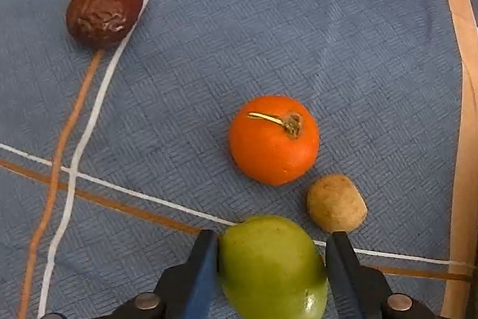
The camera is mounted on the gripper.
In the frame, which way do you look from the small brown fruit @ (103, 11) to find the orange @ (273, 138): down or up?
down

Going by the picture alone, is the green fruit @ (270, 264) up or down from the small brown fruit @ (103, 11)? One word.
down

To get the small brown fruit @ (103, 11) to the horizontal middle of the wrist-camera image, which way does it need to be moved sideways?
right

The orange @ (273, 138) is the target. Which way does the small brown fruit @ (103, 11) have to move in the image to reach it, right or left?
right

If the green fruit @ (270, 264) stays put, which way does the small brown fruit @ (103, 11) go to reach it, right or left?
right

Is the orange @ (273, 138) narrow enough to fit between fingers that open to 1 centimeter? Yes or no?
No

